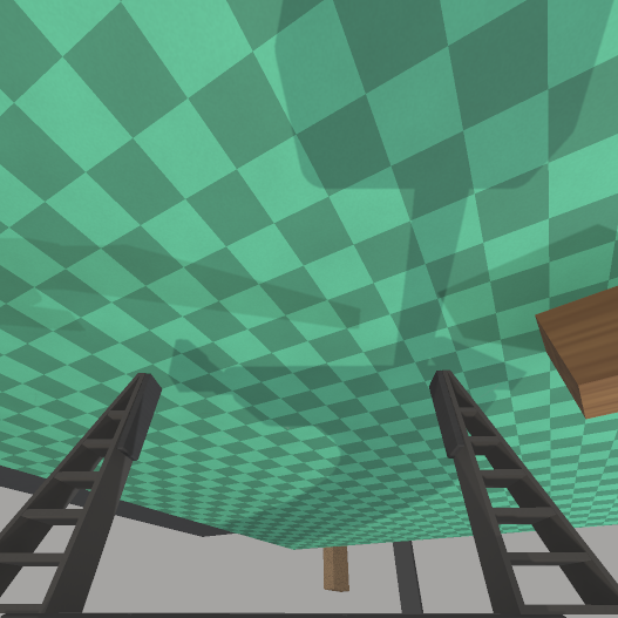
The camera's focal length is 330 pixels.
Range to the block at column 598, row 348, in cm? 11.4 cm, roughly.
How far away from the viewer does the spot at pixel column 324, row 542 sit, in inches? About 20.5 in.
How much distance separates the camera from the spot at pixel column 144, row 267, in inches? Around 4.8 in.
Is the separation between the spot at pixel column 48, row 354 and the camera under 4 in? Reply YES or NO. NO
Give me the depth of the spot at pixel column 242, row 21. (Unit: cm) It's 7.2 cm away.
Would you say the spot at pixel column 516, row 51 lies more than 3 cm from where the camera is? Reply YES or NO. YES
